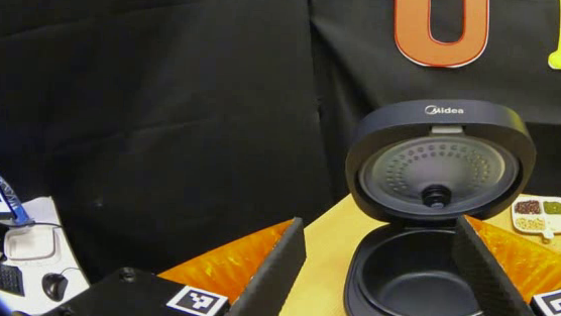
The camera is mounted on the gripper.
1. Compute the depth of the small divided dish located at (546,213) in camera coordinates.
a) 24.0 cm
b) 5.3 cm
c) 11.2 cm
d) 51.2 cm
d) 51.2 cm
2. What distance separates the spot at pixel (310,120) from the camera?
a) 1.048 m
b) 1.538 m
a) 1.048 m
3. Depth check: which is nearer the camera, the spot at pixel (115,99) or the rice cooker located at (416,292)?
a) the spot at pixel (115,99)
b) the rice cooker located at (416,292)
b) the rice cooker located at (416,292)
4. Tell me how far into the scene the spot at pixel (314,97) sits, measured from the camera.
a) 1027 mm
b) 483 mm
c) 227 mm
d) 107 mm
a) 1027 mm
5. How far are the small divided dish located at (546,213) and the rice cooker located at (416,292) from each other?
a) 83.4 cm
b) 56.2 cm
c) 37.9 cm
c) 37.9 cm
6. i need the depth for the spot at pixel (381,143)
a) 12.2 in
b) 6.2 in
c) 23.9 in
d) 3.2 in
a) 12.2 in
